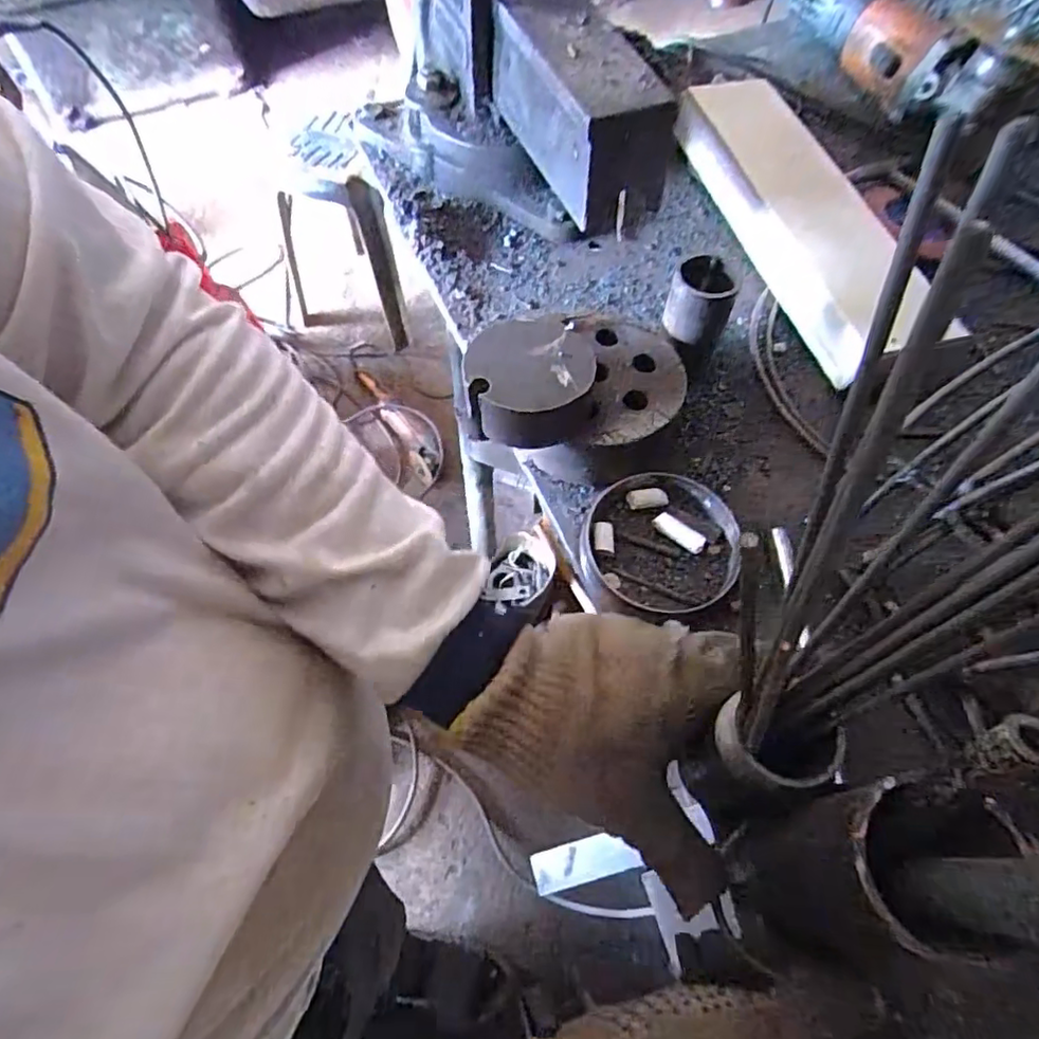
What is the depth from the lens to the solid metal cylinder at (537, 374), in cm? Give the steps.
Edge pixels: (462, 371), (596, 371)
Real size parallel to the image plane ~ 7.7 cm
Apparent size = 596 - 462 = 134 px
Focal length ~ 630 px
Distance from the camera = focal length * real size / apparent size = 630 * 7.7 / 134 = 36.2 cm
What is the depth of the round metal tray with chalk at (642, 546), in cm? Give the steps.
Edge pixels: (579, 545), (740, 545)
Real size parallel to the image plane ~ 9.6 cm
Apparent size = 740 - 579 = 161 px
Distance from the camera = focal length * real size / apparent size = 630 * 9.6 / 161 = 37.6 cm
